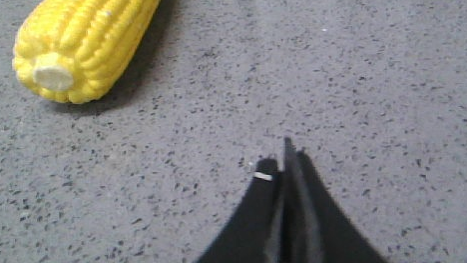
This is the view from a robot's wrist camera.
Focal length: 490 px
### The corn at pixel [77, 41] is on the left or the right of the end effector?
left

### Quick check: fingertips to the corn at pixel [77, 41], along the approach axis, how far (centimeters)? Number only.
11.1

